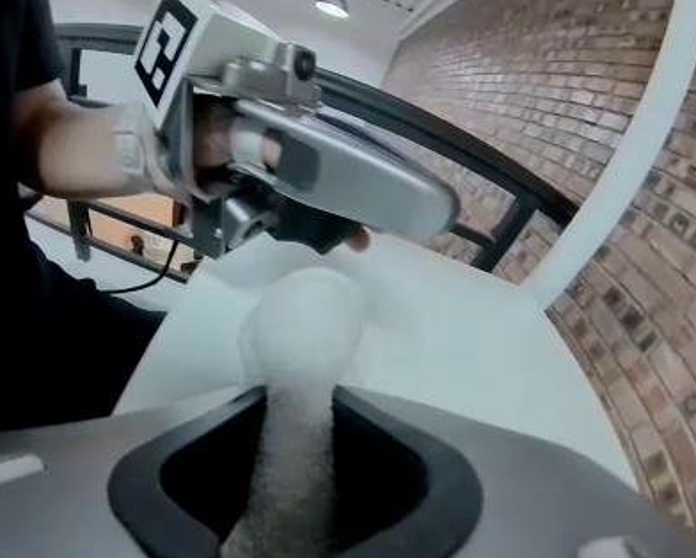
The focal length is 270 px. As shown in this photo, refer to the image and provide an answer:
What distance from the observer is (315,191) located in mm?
110

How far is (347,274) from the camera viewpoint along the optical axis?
0.309m

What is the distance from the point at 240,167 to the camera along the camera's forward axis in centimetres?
13.0

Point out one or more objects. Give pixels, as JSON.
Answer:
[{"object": "pale grey textured cloth", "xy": [283, 521]}]

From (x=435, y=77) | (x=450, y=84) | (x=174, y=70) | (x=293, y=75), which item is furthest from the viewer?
(x=435, y=77)

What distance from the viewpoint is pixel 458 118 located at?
5.058 feet

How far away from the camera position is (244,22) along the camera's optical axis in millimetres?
91

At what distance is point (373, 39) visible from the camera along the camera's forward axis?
10.968 ft

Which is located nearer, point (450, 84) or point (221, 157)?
point (221, 157)

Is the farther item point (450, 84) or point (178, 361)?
point (450, 84)

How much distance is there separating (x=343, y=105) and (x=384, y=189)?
1.846ft

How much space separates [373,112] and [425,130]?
12.8 centimetres

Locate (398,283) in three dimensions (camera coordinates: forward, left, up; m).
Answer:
(0.341, -0.064, -0.006)

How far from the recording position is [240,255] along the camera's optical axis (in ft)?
0.827

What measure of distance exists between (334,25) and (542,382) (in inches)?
197.55

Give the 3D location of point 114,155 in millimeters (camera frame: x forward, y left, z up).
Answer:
(130, 159, 84)

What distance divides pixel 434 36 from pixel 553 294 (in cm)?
324.4

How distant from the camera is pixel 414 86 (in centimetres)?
258.8
